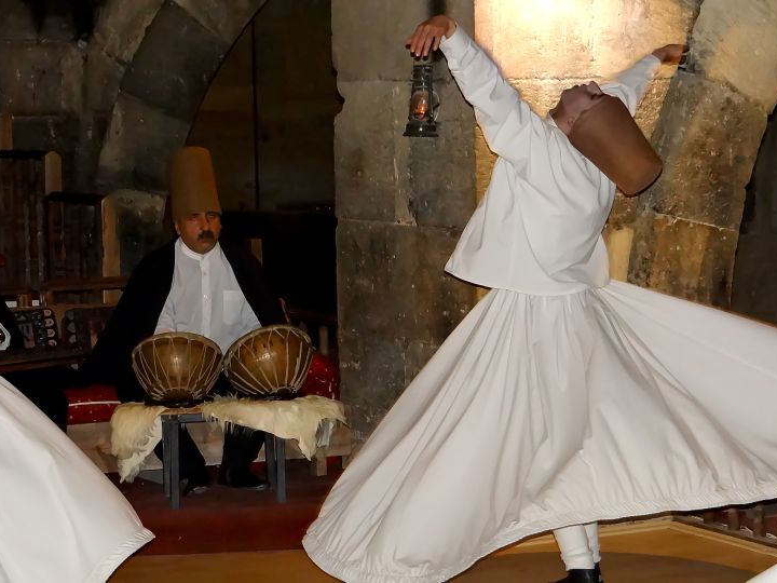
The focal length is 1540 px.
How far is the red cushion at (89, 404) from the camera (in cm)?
711.3
